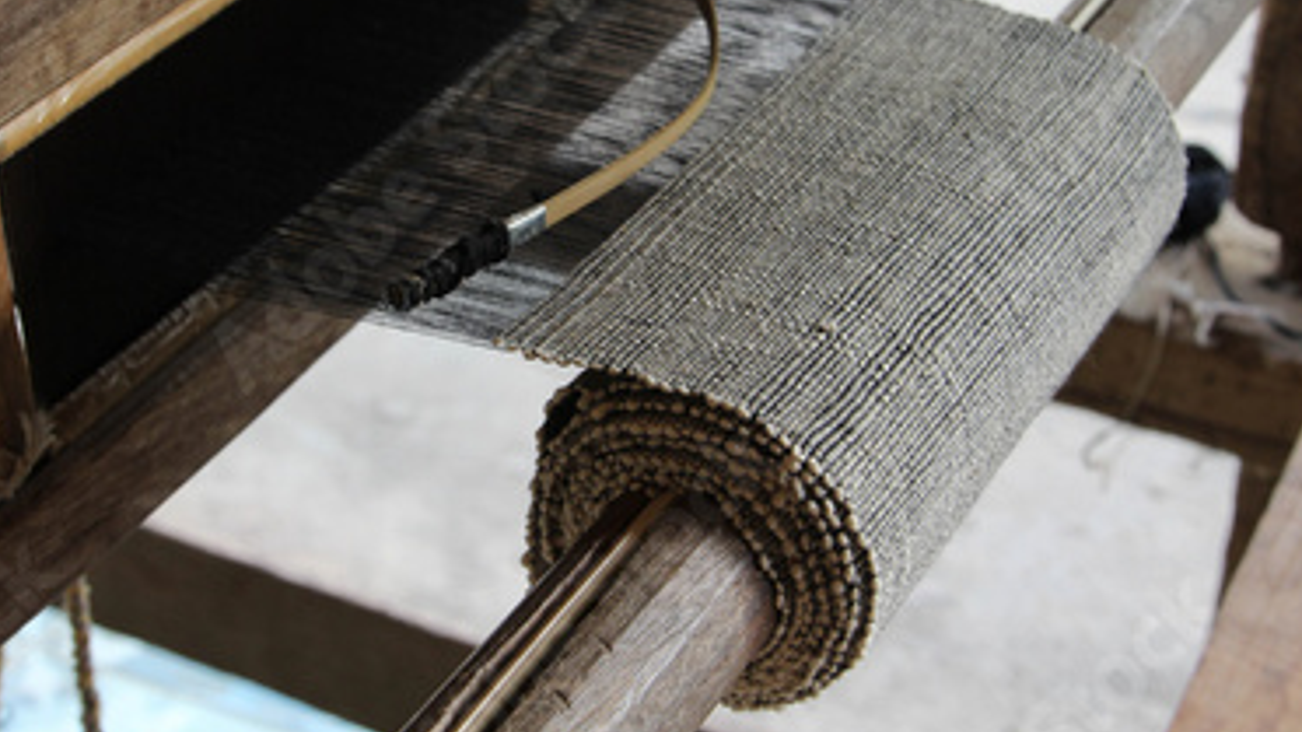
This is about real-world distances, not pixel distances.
Operator: dist point column 1051, row 145 to point column 897, row 397?
Robot: 0.7 ft.
Operator: What's the z-distance of the fabric roll from the camera?
Robot: 4.3 ft.
Operator: The fabric roll at column 855, row 306 and point column 99, row 337: distance?
Robot: 1.2 ft.
Operator: what depth is point column 897, row 397 at
Robot: 4.2 ft.
Operator: Give me the range from the camera to point column 110, row 243.
Robot: 4.7 ft.
Operator: How far does the camera sit from point column 1051, row 145?
Robot: 4.8 ft.
Operator: What distance is point column 99, row 337 from the camera at?
Robot: 4.8 ft.
